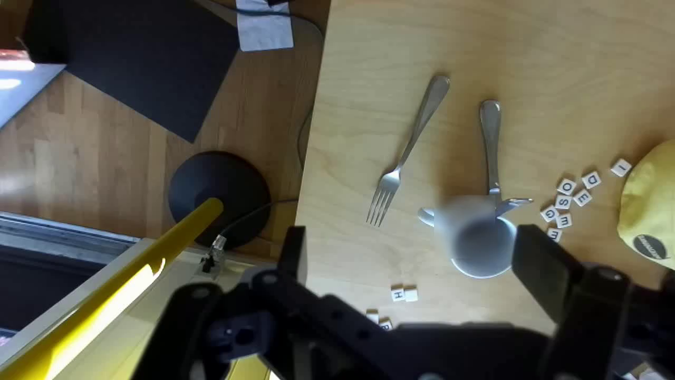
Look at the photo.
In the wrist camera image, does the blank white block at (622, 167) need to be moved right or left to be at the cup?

Left.

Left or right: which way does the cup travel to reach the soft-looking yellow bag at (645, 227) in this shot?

Right.

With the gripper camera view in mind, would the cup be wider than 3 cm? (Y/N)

Y.

